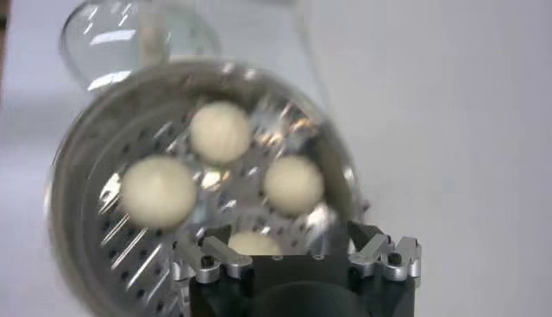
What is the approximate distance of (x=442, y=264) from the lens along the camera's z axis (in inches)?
22.93

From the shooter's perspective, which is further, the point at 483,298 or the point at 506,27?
the point at 506,27

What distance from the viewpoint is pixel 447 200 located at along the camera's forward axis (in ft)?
2.124

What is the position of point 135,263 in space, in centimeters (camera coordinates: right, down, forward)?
(-14.1, 9.9, 28.0)

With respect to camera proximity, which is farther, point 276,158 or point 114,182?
point 276,158

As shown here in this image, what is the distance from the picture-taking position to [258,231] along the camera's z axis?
0.341 meters

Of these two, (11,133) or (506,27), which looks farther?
(506,27)

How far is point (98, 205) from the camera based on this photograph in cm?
28.7

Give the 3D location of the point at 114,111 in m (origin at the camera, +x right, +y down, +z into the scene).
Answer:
(-0.166, -0.053, 0.286)

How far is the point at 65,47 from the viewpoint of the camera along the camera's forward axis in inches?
20.04

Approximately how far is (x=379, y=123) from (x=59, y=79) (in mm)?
625

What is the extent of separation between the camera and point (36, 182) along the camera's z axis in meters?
0.409

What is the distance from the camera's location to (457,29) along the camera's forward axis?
2.193 feet

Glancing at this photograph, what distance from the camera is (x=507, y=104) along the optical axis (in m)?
0.676

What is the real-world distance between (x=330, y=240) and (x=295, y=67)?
47.3cm

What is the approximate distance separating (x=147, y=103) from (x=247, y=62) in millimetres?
372

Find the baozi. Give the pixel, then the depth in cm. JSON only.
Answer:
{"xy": [222, 132], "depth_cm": 32.6}

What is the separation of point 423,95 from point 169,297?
64.3cm
